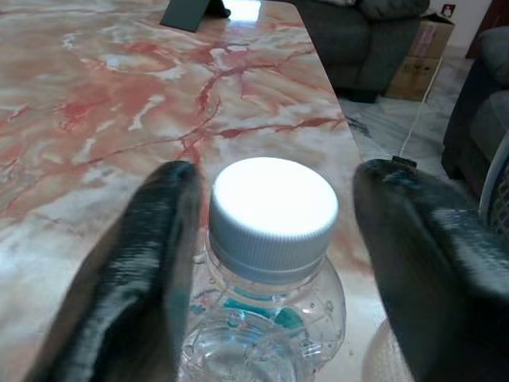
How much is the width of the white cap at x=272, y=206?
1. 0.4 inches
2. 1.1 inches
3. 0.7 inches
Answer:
2
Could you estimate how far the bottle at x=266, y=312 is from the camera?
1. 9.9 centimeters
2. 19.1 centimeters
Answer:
1
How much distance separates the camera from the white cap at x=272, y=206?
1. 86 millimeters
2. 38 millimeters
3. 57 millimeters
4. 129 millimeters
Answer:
1
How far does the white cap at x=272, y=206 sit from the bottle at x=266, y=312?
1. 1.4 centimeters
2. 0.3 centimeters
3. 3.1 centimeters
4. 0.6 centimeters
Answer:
3
